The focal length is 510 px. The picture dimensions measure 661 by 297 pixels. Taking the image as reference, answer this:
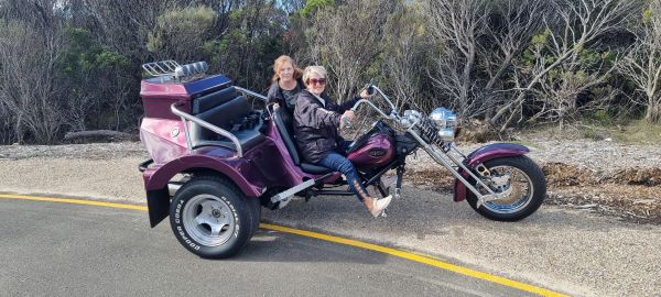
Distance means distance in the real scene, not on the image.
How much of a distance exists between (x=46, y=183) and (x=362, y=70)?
31.3 feet

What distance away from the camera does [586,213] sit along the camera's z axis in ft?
18.3

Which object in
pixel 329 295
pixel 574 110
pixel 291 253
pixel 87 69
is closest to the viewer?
pixel 329 295

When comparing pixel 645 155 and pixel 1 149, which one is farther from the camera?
pixel 1 149

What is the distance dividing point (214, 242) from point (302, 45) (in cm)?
1272

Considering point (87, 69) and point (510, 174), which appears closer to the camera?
point (510, 174)

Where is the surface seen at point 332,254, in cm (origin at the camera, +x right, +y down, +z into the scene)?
(2, 99, 475)

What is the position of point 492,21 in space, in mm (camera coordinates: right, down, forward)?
(4775, -3739, 14945)

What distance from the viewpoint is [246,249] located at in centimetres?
488

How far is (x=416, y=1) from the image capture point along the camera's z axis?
578 inches

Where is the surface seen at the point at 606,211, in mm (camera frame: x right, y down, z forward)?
(3061, 703, 5641)

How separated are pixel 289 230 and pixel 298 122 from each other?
1.17 metres

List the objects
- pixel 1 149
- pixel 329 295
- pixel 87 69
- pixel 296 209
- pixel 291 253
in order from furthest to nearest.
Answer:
pixel 87 69
pixel 1 149
pixel 296 209
pixel 291 253
pixel 329 295

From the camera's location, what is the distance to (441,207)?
5812 mm

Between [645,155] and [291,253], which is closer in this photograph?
[291,253]

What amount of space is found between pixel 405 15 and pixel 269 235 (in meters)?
10.5

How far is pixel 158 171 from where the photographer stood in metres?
4.66

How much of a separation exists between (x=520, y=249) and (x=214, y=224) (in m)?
2.81

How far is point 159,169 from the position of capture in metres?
4.66

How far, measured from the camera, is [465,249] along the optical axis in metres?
4.64

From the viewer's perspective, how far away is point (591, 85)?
14.0 m

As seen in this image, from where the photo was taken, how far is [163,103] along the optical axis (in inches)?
197

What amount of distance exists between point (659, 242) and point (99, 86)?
56.8 ft
